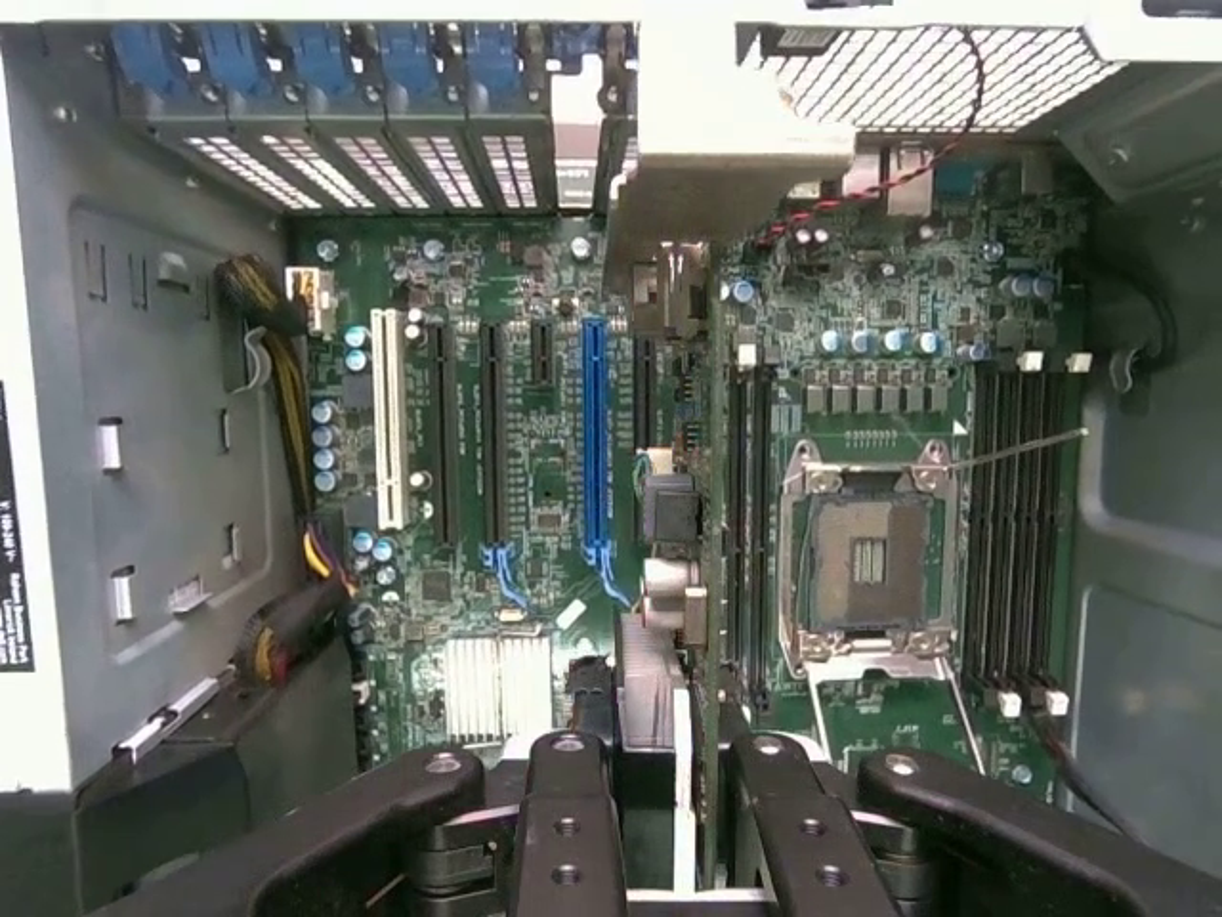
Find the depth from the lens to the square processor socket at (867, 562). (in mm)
318
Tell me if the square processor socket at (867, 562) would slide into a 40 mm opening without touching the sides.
no
